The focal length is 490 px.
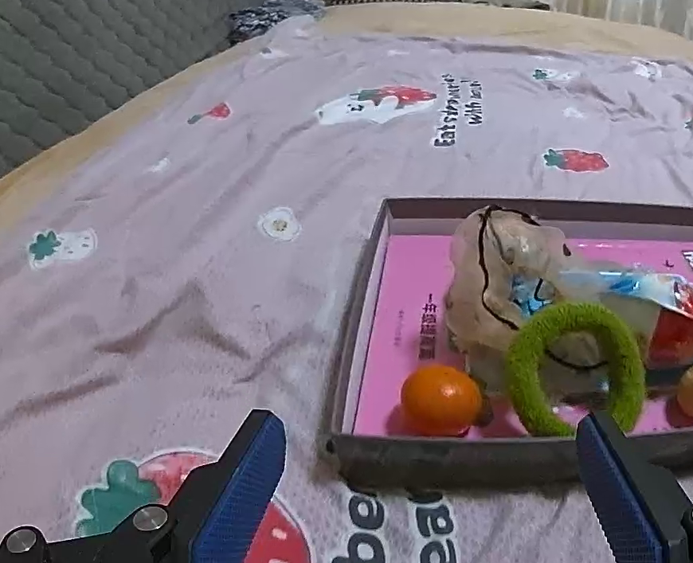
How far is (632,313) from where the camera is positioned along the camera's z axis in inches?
8.77

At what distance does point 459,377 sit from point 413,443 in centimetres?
4.4

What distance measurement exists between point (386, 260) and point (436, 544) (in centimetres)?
21.4

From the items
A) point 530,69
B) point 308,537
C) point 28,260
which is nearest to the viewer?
point 308,537

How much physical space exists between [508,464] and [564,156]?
0.39 meters

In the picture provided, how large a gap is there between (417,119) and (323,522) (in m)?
0.48

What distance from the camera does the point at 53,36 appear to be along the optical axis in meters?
0.64

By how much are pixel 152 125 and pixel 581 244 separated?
574 millimetres

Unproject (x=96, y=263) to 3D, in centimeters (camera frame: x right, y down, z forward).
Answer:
(-21.2, -1.5, 37.8)

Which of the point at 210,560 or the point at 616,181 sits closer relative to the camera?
the point at 210,560

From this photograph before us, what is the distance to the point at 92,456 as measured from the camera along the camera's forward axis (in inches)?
9.10

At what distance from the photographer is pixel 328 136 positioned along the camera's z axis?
0.53m

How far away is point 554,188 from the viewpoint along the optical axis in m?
0.43

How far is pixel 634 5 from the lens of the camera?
213.2cm

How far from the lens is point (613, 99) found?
2.005 ft

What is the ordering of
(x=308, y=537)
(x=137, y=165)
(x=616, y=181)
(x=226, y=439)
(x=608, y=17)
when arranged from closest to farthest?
(x=308, y=537)
(x=226, y=439)
(x=616, y=181)
(x=137, y=165)
(x=608, y=17)

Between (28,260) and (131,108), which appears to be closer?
(28,260)

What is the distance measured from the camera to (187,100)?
692 millimetres

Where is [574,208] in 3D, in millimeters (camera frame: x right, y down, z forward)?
(179, -59, 356)

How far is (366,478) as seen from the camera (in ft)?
0.71

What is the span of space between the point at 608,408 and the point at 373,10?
1543mm

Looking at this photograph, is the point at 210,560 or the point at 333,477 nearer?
the point at 210,560

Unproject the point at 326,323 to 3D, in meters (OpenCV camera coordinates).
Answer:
(-0.012, 0.026, 0.309)
